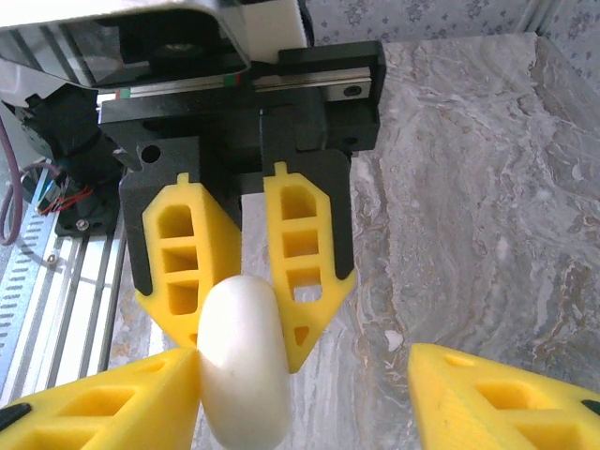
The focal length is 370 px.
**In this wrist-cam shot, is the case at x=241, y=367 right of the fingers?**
Nope.

